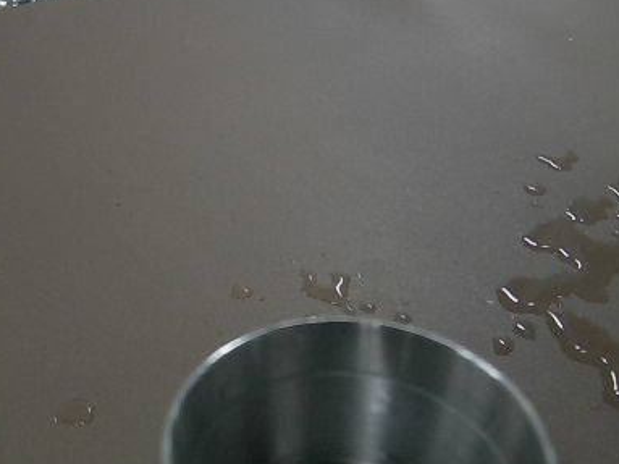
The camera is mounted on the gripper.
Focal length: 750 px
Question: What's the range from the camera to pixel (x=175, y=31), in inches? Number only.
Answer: 18.5

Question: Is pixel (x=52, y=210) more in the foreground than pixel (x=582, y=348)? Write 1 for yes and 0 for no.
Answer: 0

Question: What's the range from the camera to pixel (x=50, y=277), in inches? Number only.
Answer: 12.4

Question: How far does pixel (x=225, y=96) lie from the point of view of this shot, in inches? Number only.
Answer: 16.4

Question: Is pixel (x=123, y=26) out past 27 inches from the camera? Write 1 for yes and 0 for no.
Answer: 0

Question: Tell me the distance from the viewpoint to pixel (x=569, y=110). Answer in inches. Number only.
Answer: 16.1

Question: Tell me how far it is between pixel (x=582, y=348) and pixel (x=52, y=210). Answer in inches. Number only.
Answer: 9.3

